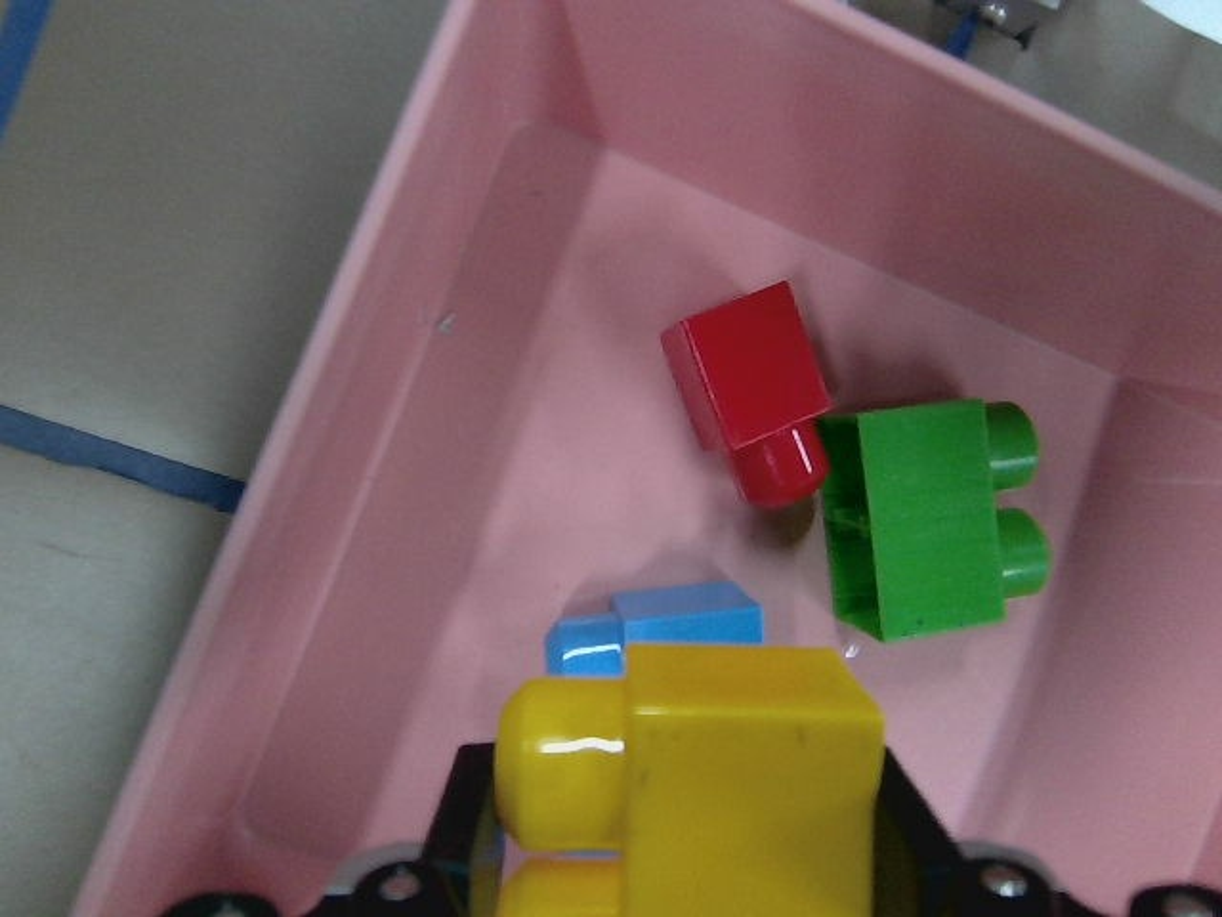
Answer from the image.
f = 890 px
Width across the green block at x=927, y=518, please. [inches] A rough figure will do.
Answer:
2 inches
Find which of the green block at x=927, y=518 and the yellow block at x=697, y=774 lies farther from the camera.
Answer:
the green block
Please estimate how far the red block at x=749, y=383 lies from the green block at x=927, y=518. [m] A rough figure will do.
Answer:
0.06 metres
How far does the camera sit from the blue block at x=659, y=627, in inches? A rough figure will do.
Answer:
9 inches
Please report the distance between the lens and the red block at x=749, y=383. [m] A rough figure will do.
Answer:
0.23 metres
